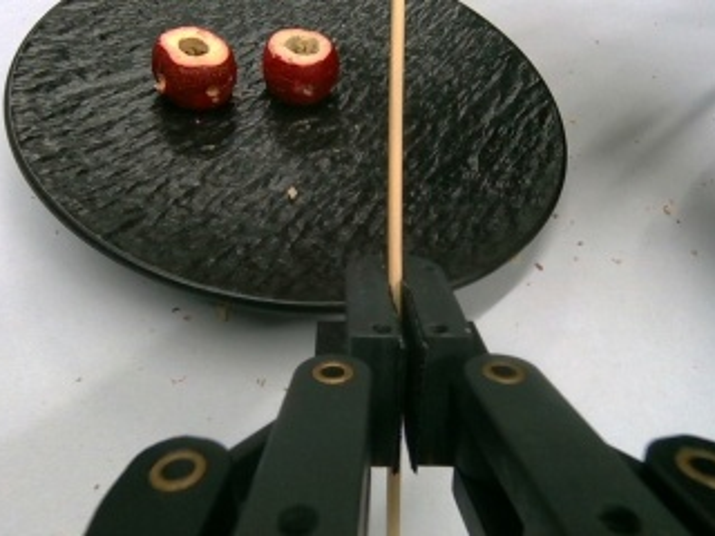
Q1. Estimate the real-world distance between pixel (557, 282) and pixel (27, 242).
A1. 18.3 centimetres

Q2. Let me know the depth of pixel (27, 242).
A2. 15.2 centimetres

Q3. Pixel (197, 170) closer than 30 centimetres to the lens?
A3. Yes

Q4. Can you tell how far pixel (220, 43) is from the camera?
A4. 18.1 centimetres

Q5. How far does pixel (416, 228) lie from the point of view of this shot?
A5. 16.5 centimetres

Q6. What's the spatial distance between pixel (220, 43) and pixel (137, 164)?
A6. 5.9 centimetres

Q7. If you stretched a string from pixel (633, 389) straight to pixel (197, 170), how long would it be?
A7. 16.3 centimetres

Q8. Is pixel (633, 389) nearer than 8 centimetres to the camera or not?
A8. No

